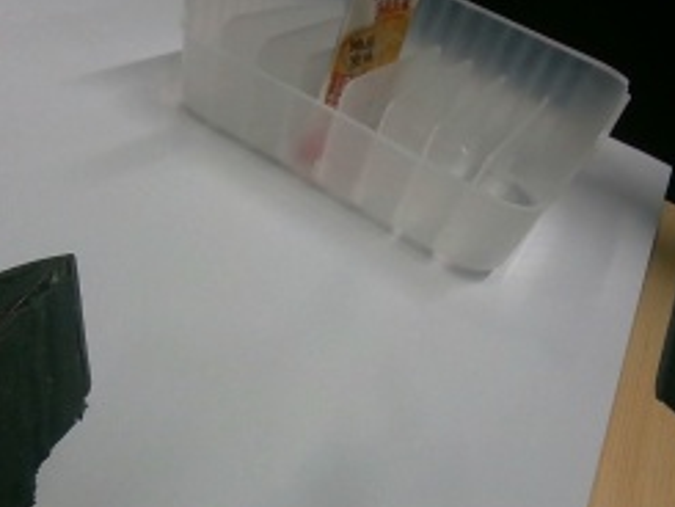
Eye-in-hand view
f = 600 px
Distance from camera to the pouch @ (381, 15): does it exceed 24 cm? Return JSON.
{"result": true}
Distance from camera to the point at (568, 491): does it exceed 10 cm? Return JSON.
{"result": true}
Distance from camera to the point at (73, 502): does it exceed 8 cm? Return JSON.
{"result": true}
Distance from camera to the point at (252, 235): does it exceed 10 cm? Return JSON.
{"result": true}
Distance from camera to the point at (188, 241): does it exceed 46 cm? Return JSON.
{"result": false}
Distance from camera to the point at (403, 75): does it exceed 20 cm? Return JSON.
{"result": true}
